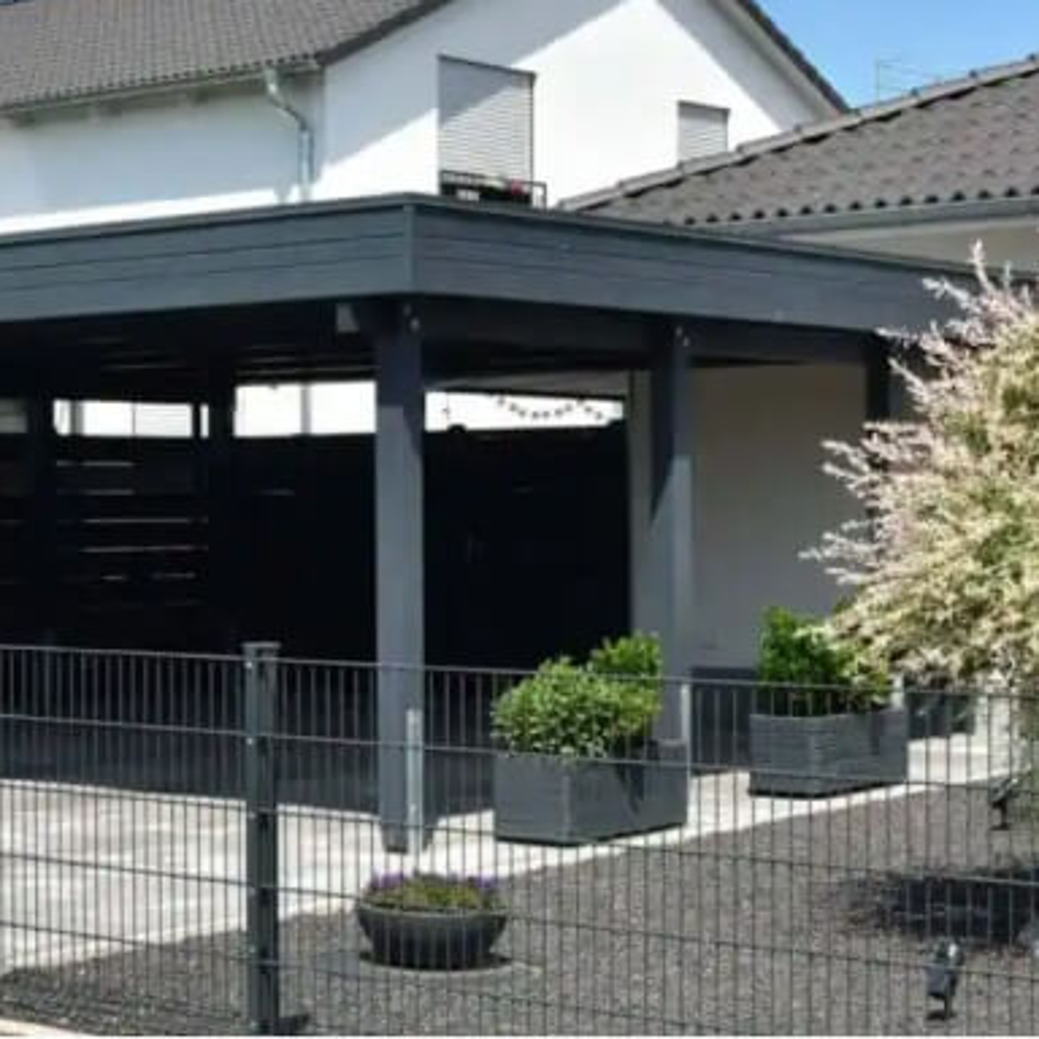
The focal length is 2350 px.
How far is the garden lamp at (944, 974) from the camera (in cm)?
685.2
